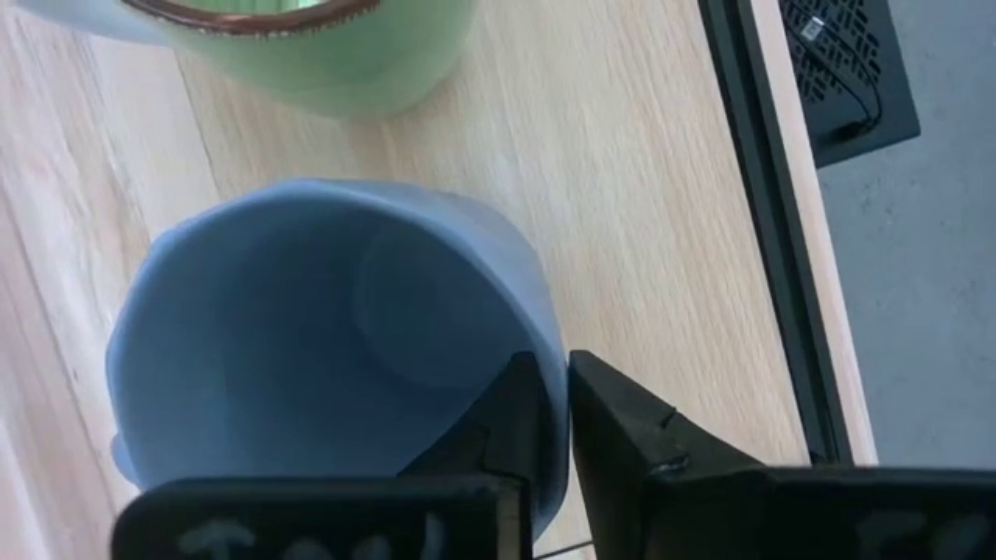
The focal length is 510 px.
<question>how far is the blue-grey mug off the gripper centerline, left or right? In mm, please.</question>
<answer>left 44</answer>
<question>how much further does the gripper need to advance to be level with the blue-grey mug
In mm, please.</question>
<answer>65</answer>
